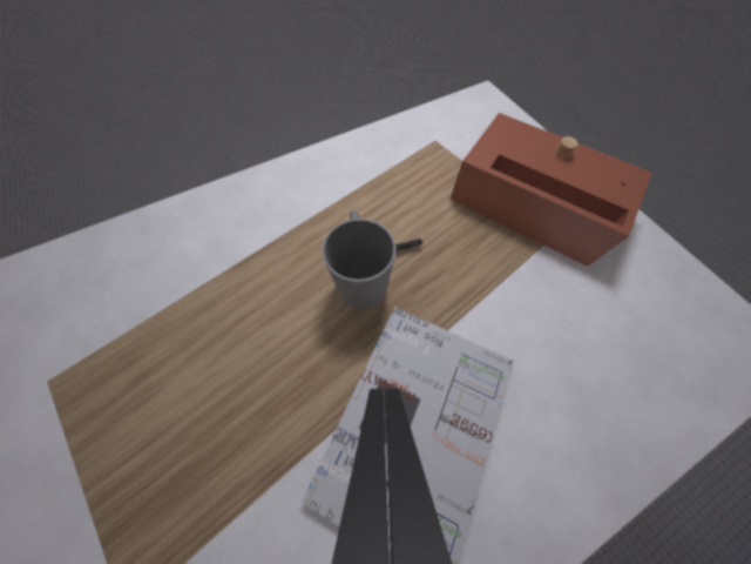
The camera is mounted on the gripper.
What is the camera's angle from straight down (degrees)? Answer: 25
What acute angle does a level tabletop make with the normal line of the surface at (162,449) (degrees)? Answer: 90
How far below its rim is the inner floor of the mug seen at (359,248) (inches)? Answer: 3.3
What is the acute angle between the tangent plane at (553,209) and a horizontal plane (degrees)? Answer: 89
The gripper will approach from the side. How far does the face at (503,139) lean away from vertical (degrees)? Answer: 90
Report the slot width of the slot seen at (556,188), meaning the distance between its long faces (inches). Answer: 1.1
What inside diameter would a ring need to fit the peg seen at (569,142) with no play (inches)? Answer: 0.7
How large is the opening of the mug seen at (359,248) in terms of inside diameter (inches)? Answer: 2.7
